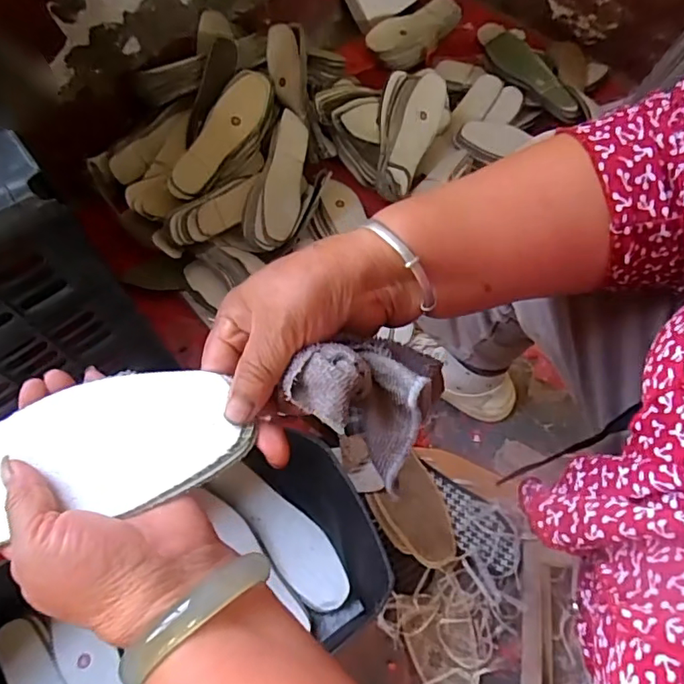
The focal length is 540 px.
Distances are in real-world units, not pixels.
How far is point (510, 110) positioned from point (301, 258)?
0.877 metres

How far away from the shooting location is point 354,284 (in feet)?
0.904

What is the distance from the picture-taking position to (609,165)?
0.962 feet

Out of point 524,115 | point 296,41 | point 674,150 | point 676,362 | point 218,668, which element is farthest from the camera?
point 524,115

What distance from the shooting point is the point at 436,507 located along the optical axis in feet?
2.410

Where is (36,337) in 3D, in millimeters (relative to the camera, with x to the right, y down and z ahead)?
(-292, -5, 498)

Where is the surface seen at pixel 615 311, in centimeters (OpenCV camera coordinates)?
(19.0, -2.2, 38.4)

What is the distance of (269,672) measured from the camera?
0.218 meters

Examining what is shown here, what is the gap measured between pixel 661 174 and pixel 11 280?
466 millimetres

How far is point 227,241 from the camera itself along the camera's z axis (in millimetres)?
894

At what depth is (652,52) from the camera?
1024mm

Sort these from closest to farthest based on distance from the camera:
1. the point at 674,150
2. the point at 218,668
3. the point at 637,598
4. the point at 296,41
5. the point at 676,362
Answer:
the point at 218,668, the point at 637,598, the point at 676,362, the point at 674,150, the point at 296,41

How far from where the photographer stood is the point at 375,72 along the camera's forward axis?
3.787 feet

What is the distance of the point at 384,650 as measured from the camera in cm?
68.5

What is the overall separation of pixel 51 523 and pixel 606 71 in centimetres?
124.4

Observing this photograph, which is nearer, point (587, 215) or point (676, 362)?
point (676, 362)

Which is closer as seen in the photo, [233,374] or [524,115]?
[233,374]

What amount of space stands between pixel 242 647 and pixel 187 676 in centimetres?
2.3

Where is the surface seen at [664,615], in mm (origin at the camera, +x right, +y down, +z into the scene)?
(122, 103, 214)

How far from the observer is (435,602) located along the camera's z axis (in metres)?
0.681

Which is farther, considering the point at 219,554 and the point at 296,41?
the point at 296,41

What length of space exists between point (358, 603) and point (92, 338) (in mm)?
455

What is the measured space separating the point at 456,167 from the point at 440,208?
0.692m
